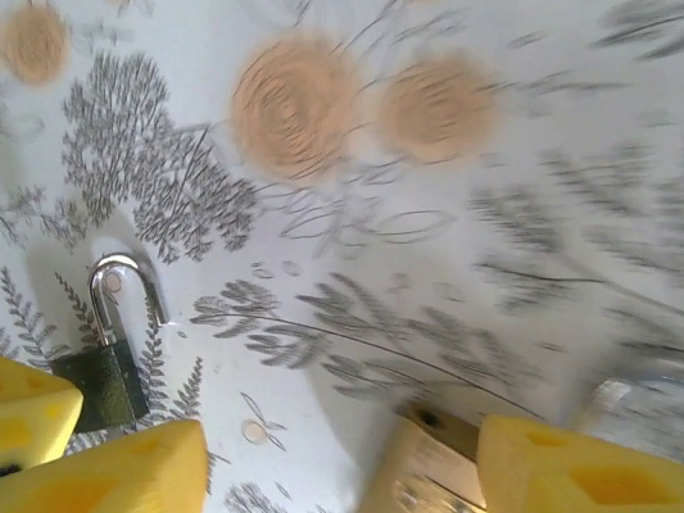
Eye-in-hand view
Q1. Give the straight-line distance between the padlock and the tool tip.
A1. 118 millimeters.

